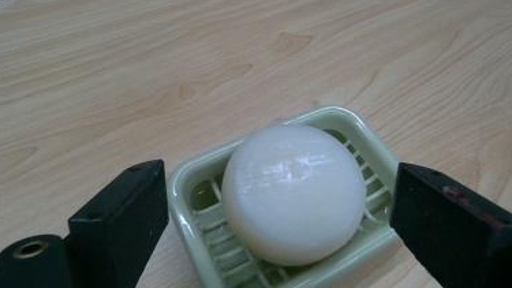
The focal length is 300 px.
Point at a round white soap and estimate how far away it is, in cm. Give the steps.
Pixel: (291, 193)
Edges: (242, 142), (344, 243)
Apparent size = √((344 − 242)² + (243 − 142)²) = 144 px
Physical size ≈ 6.4 cm
Depth = focal length × physical size ÷ apparent size = 300 × 6.4 ÷ 144 = 13.3 cm
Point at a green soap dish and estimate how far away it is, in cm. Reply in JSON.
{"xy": [281, 284], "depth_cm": 13.2}
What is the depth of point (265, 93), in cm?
22.6
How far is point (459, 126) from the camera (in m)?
0.221
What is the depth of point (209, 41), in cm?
25.2
